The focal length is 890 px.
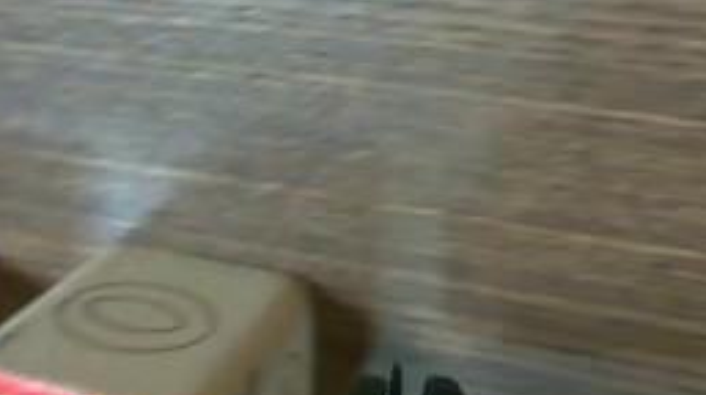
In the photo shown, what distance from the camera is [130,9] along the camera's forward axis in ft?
0.359

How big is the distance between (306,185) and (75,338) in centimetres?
3.1

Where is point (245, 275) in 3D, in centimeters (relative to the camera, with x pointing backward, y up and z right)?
(-11.6, -1.0, -1.3)

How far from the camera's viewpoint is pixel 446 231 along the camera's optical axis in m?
0.106

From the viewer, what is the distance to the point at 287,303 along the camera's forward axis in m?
0.113

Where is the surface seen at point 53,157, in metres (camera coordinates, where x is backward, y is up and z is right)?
(-0.123, 0.006, -0.040)

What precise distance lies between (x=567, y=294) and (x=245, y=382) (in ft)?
0.123

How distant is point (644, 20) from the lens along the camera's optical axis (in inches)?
3.49

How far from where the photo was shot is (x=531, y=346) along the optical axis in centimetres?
10.8

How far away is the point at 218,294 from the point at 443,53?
0.041 metres

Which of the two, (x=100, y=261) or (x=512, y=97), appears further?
(x=100, y=261)

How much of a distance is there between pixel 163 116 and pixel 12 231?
0.109 ft

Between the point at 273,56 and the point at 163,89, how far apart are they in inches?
0.64

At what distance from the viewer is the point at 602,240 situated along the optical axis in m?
0.100

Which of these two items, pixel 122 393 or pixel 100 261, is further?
pixel 100 261

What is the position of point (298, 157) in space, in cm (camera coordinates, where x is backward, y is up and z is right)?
(-10.9, 0.5, -0.6)

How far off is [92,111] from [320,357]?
4.4 cm

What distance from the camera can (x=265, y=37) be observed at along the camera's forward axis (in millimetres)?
105

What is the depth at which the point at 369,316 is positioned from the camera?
0.115m

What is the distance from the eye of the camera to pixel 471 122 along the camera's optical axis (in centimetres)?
9.9
